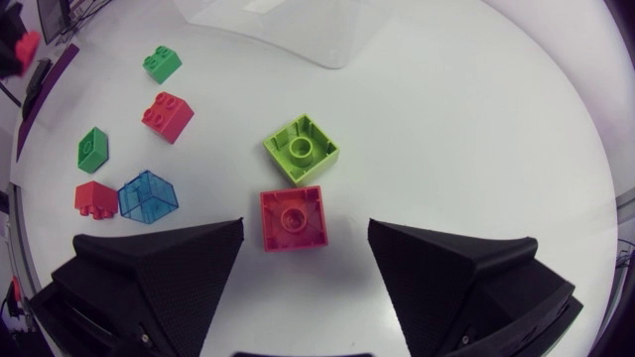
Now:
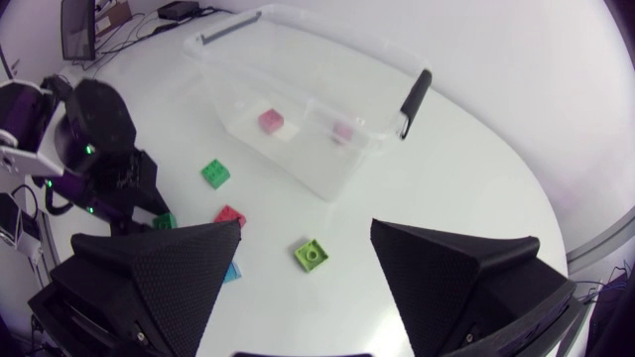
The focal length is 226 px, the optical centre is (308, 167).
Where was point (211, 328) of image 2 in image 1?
hidden
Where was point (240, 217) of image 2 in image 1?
[179, 104]
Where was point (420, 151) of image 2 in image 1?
[455, 28]
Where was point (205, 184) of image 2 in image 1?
[148, 81]
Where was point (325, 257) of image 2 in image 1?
[330, 153]
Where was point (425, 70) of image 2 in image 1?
out of view
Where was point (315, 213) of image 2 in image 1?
[308, 87]
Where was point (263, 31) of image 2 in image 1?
out of view
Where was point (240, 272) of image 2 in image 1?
[175, 199]
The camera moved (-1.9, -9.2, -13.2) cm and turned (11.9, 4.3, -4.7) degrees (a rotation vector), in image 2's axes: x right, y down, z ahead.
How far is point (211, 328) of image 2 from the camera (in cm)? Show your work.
Same point in image 1: hidden, so can't triangulate
Estimated depth ~ 21.1 cm
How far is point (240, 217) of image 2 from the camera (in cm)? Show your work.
Same point in image 1: (179, 104)
Lens distortion: too large to triangulate
Estimated depth ~ 28.0 cm
